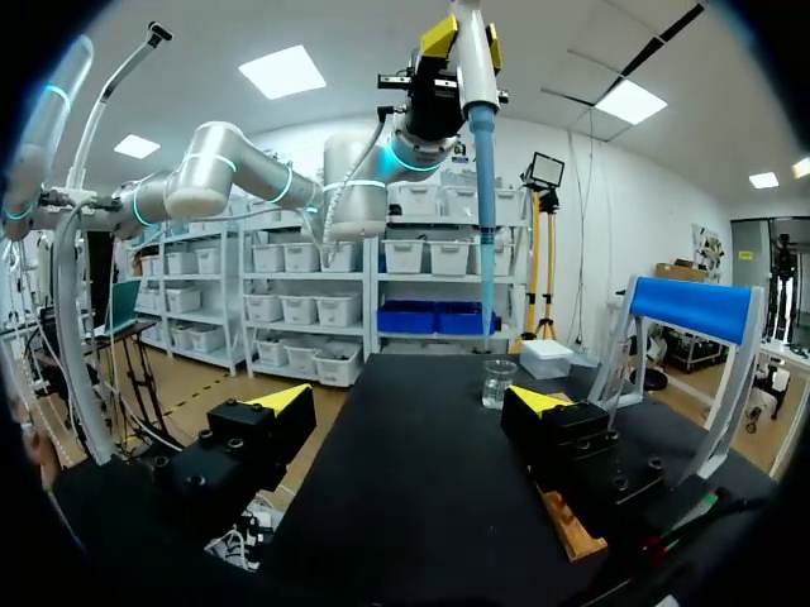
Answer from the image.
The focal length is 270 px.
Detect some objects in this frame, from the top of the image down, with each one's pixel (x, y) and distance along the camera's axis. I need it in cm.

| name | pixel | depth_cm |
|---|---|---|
| white storage bin | [413, 199] | 184.0 |
| white storage bin | [401, 256] | 184.8 |
| white storage bin | [298, 257] | 199.8 |
| white storage bin | [451, 258] | 180.4 |
| white storage bin | [267, 258] | 201.8 |
| white storage bin | [209, 259] | 196.9 |
| white storage bin | [343, 259] | 196.9 |
| white storage bin | [260, 307] | 198.1 |
| white storage bin | [301, 310] | 198.7 |
| white storage bin | [342, 310] | 196.0 |
| blue storage bin | [395, 315] | 188.1 |
| blue storage bin | [453, 318] | 184.0 |
| white storage bin | [204, 338] | 214.8 |
| white plastic box | [544, 359] | 57.5 |
| white storage bin | [337, 363] | 184.3 |

